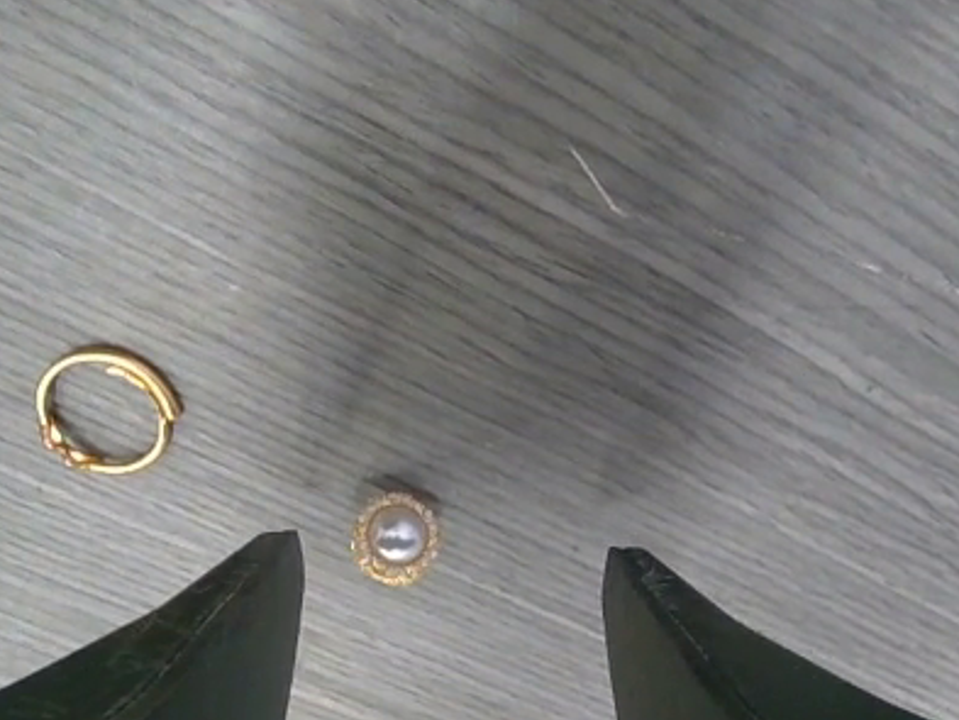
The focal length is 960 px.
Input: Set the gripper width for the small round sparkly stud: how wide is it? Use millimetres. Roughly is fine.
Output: 14 mm
